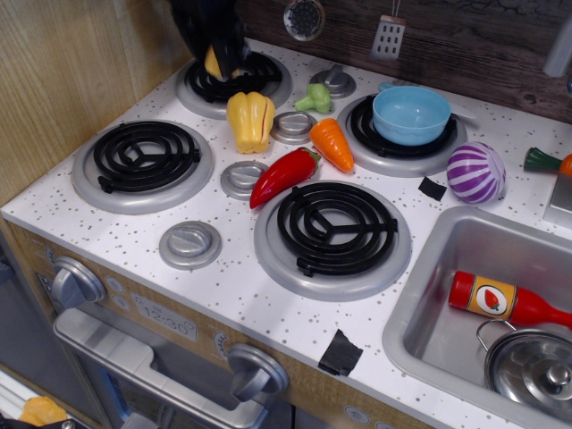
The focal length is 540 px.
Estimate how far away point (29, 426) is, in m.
0.25
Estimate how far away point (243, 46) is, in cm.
48.8
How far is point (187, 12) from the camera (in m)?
0.49
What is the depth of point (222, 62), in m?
0.51
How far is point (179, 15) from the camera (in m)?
0.52
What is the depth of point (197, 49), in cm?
54.5
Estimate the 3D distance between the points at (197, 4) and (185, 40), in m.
0.07
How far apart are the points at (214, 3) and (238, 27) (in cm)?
3.1
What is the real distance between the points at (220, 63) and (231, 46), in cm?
2.5
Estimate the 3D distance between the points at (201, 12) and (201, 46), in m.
0.07
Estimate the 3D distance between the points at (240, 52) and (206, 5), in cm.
4.9
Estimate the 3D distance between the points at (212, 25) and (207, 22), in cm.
0.6
